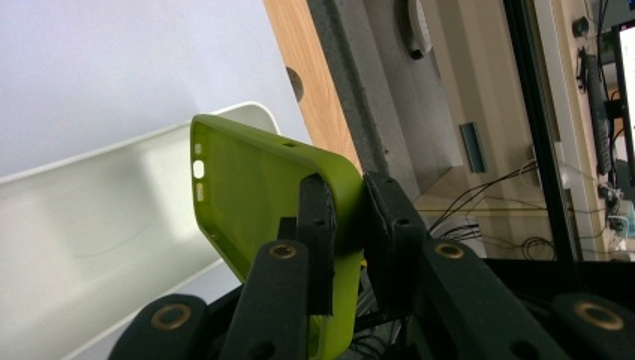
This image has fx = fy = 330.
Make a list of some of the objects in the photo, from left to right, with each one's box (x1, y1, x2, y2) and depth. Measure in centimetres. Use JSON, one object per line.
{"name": "white plastic tray", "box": [0, 104, 279, 358], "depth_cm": 24.6}
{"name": "black cable", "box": [521, 237, 556, 260], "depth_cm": 128.8}

